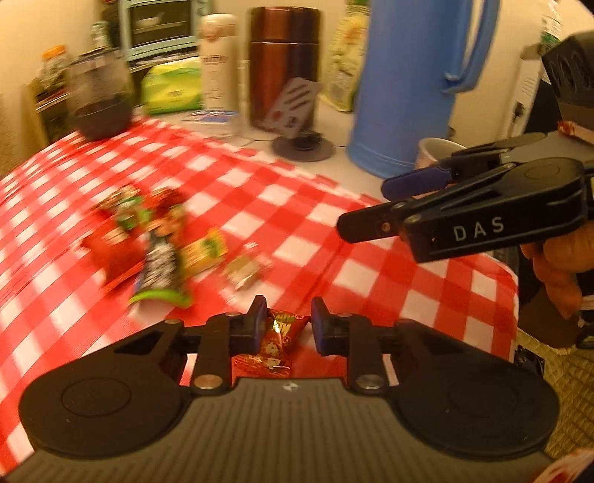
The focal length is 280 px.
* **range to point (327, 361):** 6.1 in
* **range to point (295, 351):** 6.3 in
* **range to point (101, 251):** 7.1 in
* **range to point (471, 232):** 3.3 in
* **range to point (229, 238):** 9.1 in
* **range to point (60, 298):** 6.6 in
